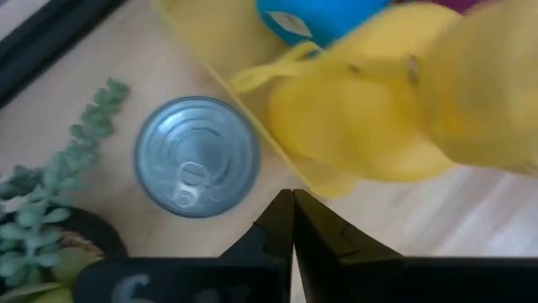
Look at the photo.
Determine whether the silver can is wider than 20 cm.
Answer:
No
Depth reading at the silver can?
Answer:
~18.9 cm
